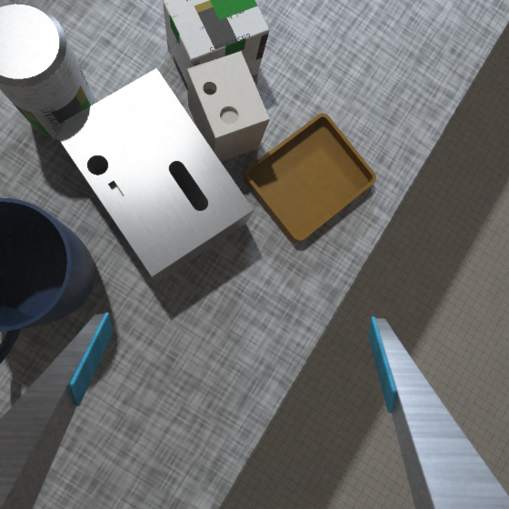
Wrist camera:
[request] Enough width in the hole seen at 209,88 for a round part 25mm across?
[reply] No.
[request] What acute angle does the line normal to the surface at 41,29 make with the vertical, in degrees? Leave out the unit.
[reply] 0
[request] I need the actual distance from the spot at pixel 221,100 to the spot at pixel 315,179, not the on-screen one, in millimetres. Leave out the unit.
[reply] 133
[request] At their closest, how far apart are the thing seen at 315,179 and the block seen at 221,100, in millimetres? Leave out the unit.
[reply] 12
